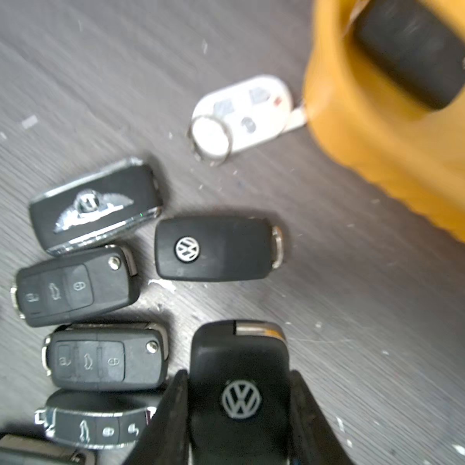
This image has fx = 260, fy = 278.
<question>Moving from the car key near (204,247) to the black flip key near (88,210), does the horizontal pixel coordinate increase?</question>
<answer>no</answer>
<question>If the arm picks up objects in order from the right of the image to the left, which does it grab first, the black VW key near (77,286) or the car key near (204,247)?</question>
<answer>the car key</answer>
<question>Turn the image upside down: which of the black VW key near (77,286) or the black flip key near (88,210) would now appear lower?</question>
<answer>the black flip key</answer>
